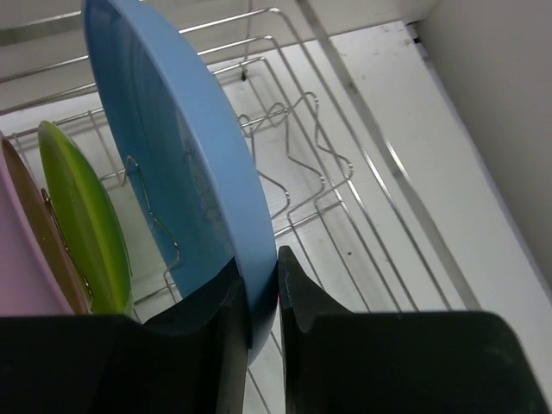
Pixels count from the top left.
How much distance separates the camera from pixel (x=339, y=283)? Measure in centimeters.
34 cm.
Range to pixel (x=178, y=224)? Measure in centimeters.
23 cm.
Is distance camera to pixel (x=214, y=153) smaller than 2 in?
No.
